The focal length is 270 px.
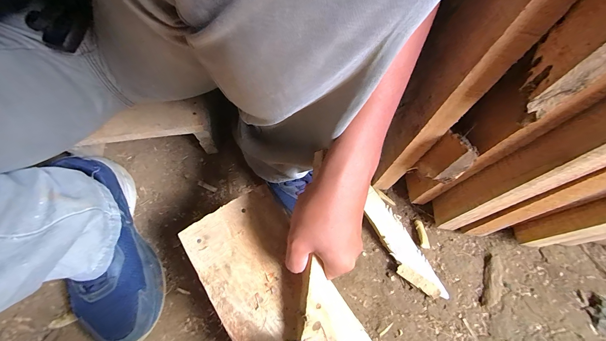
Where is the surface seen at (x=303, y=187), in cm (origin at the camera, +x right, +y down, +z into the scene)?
(0.0, 2.7, 41.8)

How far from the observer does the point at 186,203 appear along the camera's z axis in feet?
1.553

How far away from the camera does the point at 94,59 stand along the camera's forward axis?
28.5 cm

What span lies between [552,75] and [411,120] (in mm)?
148

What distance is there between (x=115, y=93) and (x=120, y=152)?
8.18 inches

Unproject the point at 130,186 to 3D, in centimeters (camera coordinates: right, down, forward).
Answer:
(-29.0, 2.8, 45.6)

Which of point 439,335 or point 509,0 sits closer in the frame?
point 509,0

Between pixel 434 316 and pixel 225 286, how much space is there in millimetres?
315

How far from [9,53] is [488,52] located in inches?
16.21

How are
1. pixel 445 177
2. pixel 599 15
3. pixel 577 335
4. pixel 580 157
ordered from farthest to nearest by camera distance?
pixel 577 335 → pixel 445 177 → pixel 580 157 → pixel 599 15

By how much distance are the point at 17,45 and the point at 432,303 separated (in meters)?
0.569

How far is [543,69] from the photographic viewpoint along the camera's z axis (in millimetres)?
222

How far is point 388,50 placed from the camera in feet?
0.442

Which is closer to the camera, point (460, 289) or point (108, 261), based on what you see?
point (108, 261)

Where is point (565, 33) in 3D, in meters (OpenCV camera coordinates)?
(0.202, -0.106, 0.209)

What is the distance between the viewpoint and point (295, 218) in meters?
0.253

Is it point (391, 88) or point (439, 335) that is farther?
point (439, 335)

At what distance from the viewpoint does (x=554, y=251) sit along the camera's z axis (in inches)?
17.44

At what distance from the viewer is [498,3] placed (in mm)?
230

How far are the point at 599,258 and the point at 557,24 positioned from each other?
44.2cm

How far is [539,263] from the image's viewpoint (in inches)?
17.21

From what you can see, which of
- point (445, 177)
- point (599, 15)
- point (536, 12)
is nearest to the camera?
point (599, 15)

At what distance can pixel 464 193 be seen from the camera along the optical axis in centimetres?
39.1
